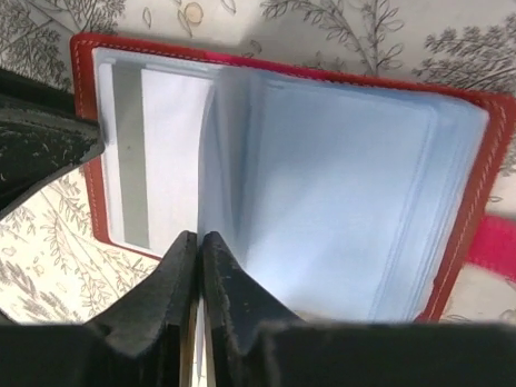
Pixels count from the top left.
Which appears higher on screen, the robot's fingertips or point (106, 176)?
In the image, point (106, 176) appears higher than the robot's fingertips.

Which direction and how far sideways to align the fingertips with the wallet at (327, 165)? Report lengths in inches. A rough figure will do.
The left-right offset of the wallet at (327, 165) with respect to the end effector is 2 inches to the right.

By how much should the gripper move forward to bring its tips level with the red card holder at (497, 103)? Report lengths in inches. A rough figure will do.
The axial distance from the jaws to the red card holder at (497, 103) is 1 inch.

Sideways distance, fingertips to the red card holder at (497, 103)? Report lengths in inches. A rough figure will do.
The horizontal offset in the image from the tool tip to the red card holder at (497, 103) is 4 inches to the right.

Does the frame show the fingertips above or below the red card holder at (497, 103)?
In the frame, the fingertips are below the red card holder at (497, 103).

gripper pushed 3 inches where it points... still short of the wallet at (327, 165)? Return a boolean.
False

